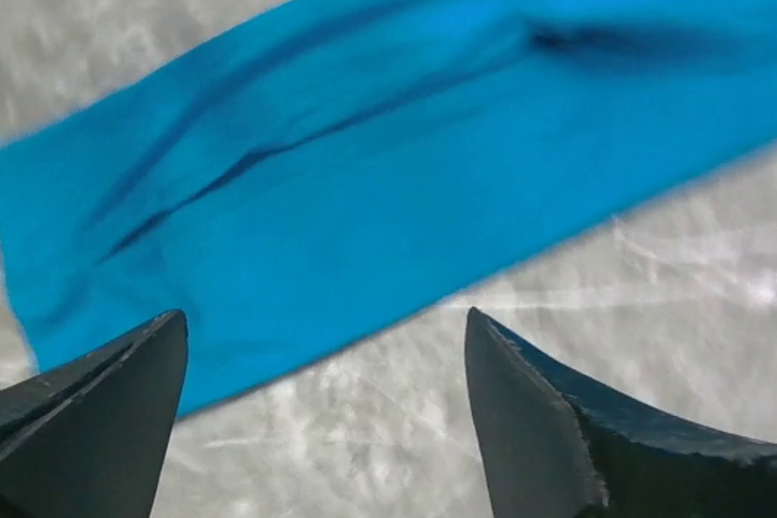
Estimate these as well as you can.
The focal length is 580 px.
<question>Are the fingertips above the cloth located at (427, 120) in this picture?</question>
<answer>no</answer>
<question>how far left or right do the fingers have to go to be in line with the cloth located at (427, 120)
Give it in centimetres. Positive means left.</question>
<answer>-5.5</answer>
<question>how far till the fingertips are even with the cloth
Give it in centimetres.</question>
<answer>20.7</answer>
